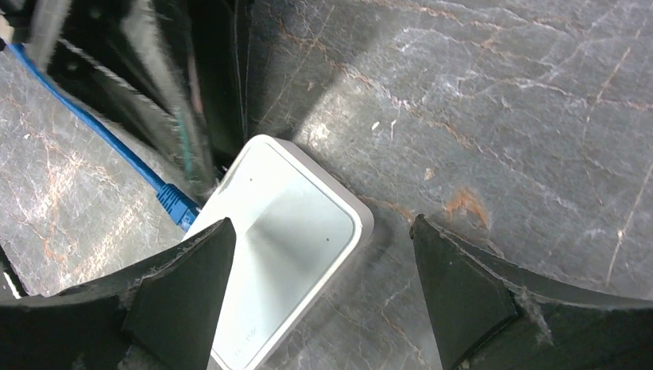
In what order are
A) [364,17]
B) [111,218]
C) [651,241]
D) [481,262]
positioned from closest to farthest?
[481,262] → [651,241] → [364,17] → [111,218]

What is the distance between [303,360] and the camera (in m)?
0.17

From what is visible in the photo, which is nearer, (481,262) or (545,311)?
(545,311)

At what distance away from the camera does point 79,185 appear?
0.780 feet

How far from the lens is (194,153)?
0.15 meters

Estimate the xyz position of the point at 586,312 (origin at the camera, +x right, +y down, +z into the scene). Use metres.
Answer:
(0.041, 0.020, 0.053)

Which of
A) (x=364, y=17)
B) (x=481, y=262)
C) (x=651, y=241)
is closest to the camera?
(x=481, y=262)

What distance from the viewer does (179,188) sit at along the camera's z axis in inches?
8.04

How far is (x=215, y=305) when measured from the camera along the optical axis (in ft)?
0.41

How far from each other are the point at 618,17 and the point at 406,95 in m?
0.08

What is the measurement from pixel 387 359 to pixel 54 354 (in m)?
0.14

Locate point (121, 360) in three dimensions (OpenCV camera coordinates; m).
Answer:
(-0.040, 0.034, 0.067)

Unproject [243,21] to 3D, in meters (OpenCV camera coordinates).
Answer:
(-0.042, -0.083, 0.174)

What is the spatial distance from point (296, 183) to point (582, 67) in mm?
122

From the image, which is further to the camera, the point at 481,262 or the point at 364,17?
the point at 364,17

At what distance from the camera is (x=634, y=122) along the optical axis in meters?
0.13

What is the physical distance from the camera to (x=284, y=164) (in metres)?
0.15

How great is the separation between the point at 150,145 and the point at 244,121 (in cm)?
4.5

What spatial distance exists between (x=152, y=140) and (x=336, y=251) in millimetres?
97

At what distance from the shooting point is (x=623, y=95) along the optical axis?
0.416 feet

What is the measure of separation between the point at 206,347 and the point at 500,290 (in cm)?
9.4

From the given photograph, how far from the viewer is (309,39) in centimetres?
17.4

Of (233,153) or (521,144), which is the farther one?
(233,153)
